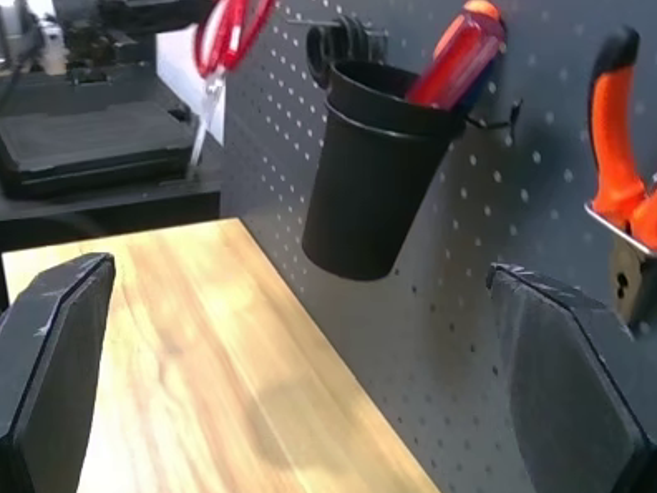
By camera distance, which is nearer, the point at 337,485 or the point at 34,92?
the point at 337,485

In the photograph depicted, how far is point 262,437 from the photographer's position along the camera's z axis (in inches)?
21.47

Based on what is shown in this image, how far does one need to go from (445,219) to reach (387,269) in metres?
0.08

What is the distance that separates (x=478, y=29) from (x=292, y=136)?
361 mm

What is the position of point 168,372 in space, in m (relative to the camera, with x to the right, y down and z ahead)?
(-0.147, 0.116, 0.588)

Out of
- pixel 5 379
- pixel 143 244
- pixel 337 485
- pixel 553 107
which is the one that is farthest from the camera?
pixel 143 244

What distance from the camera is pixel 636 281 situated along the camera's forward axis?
1.061 ft

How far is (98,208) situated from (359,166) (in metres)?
0.73

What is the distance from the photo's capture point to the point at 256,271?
0.74 m

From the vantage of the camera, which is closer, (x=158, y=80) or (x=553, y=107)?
(x=553, y=107)

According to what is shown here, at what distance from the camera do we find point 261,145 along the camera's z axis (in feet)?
2.40

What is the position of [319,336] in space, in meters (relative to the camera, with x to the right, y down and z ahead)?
(-0.011, 0.091, 0.665)

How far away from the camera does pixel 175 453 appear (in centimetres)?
51.3

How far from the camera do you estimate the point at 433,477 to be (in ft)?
1.75

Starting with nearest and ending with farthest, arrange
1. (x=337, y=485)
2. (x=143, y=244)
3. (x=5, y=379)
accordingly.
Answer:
(x=5, y=379) → (x=337, y=485) → (x=143, y=244)

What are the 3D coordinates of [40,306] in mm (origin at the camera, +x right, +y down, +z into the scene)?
(-43, 9, 94)

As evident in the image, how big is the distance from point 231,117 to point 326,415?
396 millimetres

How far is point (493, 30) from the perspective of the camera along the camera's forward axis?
323 millimetres

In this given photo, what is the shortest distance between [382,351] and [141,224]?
23.87 inches

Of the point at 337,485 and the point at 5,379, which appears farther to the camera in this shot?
the point at 337,485

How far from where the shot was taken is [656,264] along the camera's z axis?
322 mm

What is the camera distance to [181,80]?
1346mm

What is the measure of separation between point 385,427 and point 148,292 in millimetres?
282
